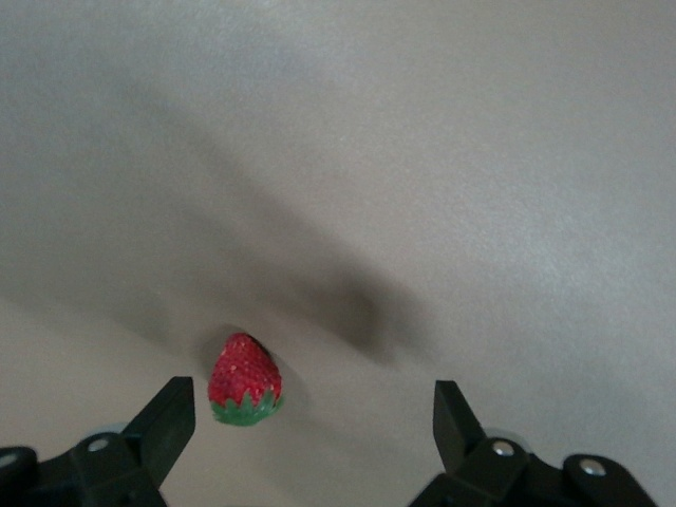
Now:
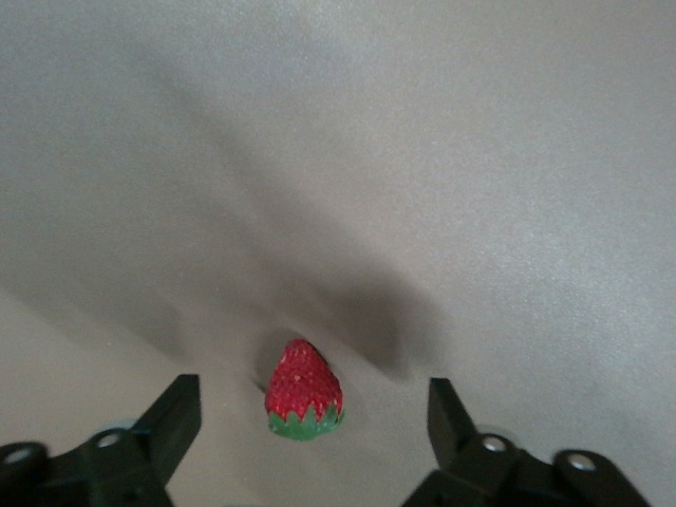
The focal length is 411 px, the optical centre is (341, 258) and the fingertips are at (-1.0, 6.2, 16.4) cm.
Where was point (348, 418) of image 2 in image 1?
[290, 402]
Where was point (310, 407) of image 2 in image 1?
[245, 394]
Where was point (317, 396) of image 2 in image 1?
[253, 383]
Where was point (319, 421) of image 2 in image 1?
[256, 406]
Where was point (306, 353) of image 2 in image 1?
[244, 344]
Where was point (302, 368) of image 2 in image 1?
[239, 358]
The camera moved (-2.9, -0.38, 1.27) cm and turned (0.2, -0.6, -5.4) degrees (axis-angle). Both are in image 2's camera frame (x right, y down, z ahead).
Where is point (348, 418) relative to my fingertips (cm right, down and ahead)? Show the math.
Match in image 1: (290, 402)
Lens distortion: small
Corrected for the turn = (290, 402) rotated by (-0.2, 0.6, 5.4) degrees = (281, 398)
Parallax in x = 281 - 348 = -67 px
Pixels from centre = 281 - 341 = -60 px
Depth = (focal length * move right - pixels from centre * move ahead) / parallax = (411 * (-2.9) - (-60) * 1.27) / (-67) = (-1191.9 - (-76.2)) / (-67) = -1115.7 / (-67) = 16.7 cm
Right of the camera = (x - centre x) * depth / focal length = (348 - 341) * 16.7 / 411 = 0.3 cm
Down from the camera = (y - centre y) * depth / focal length = (418 - 258) * 16.7 / 411 = 6.5 cm
From the fingertips = (right, down, depth) - fingertips = (0.3, 6.5, 16.7) - (-1.0, 6.2, 16.4) = (1.3, 0.3, 0.3) cm
Is that point where the fingertips would close? yes
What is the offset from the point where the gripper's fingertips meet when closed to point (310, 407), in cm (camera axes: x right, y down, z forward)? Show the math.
Match in image 1: (245, 394)
Lens distortion: small
Corrected for the turn = (245, 394) rotated by (-0.2, 0.6, 5.4) degrees = (237, 386)
Parallax in x = 237 - 310 = -73 px
Pixels from centre = 237 - 341 = -104 px
Depth = (focal length * move right - pixels from centre * move ahead) / parallax = (411 * (-2.9) - (-104) * 1.27) / (-73) = (-1191.9 - (-132.08)) / (-73) = -1059.82 / (-73) = 14.5 cm
Right of the camera = (x - centre x) * depth / focal length = (310 - 341) * 14.5 / 411 = -1.1 cm
Down from the camera = (y - centre y) * depth / focal length = (407 - 258) * 14.5 / 411 = 5.3 cm
From the fingertips = (right, down, depth) - fingertips = (-1.1, 5.3, 14.5) - (-1.0, 6.2, 16.4) = (-0.1, -0.9, -1.9) cm
Is that point where the fingertips would close? maybe
